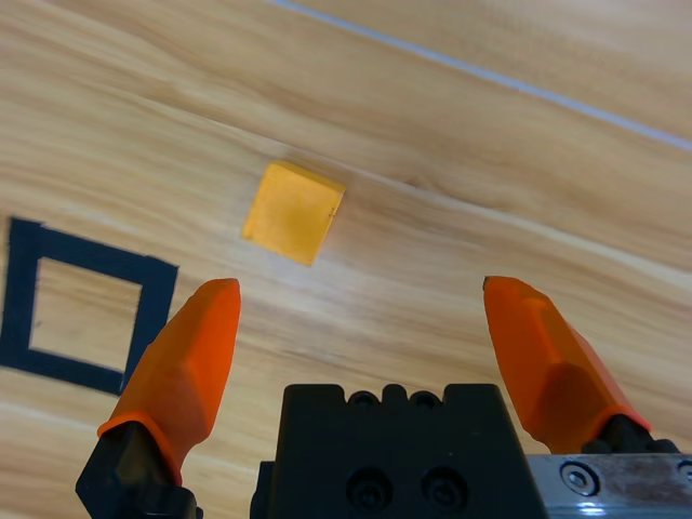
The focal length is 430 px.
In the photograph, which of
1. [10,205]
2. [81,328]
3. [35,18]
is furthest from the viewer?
[81,328]

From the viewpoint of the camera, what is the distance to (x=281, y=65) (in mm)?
222

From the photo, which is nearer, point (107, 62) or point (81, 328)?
point (107, 62)

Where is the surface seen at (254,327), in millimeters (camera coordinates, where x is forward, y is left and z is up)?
(264, 57, -36)

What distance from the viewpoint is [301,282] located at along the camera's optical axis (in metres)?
0.255

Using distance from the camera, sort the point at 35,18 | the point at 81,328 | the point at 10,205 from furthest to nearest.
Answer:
the point at 81,328, the point at 10,205, the point at 35,18

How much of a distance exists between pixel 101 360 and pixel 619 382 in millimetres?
335

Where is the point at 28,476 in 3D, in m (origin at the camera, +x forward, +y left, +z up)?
(0.297, 0.225, -0.147)

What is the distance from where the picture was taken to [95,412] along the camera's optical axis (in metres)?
0.282

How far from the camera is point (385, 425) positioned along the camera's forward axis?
74 mm

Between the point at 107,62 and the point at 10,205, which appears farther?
the point at 10,205

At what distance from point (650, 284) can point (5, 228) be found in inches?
15.21

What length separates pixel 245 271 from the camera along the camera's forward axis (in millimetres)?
254

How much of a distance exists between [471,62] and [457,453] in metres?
0.210

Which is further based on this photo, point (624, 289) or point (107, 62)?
point (624, 289)

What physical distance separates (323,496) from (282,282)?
19.7 centimetres

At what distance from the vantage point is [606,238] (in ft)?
0.803

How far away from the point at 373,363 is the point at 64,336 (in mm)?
198

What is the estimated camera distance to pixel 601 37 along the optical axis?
21.5cm

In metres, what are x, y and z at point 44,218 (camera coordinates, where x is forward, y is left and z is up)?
(0.246, 0.177, 0.029)

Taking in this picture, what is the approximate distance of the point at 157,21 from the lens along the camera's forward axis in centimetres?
21.7

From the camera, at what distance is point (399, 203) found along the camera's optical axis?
241 mm

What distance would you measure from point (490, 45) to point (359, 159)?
8.9 cm
